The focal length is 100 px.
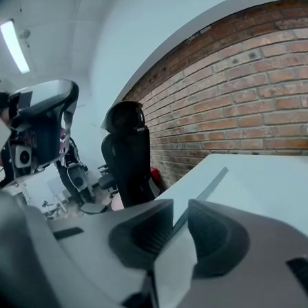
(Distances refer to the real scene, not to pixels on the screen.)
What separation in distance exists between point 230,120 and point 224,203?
41.4 cm

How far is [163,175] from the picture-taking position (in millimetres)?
1184

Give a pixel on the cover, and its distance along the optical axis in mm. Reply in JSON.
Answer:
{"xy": [211, 187], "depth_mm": 294}

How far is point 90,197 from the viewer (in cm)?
236.3

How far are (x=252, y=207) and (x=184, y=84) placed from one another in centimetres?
69.3

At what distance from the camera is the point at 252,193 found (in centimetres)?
18.8

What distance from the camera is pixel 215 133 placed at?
509 millimetres

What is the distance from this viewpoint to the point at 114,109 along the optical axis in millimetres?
536

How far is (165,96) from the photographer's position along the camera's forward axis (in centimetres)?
71.3

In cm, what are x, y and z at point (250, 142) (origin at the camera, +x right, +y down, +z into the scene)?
(46.2, -5.3, 36.4)

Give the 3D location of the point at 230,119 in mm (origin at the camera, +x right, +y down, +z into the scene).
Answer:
(374, -175, 413)

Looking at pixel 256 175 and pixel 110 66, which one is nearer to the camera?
pixel 256 175

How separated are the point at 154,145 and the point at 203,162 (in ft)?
2.192

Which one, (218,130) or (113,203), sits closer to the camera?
(218,130)

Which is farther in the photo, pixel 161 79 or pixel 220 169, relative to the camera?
pixel 161 79

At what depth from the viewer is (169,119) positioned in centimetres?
76.7

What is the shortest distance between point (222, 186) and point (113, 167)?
48.6 centimetres

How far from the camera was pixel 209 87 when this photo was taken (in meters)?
0.431
